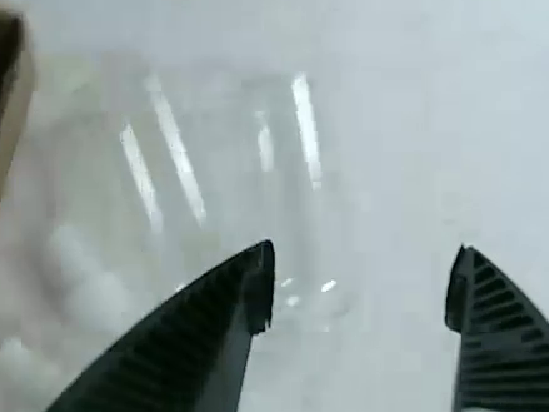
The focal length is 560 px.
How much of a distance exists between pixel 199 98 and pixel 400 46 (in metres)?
0.119

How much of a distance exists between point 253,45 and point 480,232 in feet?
0.489

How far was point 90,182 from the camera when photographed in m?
0.229

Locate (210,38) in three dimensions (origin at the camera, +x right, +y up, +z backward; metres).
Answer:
(-0.030, 0.078, -0.264)

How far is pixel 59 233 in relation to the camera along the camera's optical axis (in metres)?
0.220

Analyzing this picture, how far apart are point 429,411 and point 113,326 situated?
14.3cm

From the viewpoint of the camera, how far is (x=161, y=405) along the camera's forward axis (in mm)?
86

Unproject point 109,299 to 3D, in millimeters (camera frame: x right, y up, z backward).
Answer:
(-62, -35, -220)

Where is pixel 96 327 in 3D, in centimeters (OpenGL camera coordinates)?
(-6.6, -4.5, -21.6)

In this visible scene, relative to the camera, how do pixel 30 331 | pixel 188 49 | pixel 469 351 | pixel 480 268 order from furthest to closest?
pixel 188 49, pixel 30 331, pixel 480 268, pixel 469 351

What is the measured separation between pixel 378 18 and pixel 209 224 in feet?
0.496

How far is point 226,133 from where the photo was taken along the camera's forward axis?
0.831 ft

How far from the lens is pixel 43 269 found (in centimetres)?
21.5

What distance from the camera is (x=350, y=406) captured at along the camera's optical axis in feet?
0.793

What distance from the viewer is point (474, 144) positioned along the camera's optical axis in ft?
0.986

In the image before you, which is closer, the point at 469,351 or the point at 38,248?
the point at 469,351

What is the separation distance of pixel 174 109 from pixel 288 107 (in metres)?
0.054

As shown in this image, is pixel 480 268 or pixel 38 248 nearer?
pixel 480 268

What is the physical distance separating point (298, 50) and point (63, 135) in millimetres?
118

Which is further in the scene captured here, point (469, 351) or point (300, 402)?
point (300, 402)

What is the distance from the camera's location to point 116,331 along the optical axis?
219mm

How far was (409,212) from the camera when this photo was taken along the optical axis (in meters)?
0.276

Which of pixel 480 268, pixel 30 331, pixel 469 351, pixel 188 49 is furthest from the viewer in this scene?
pixel 188 49
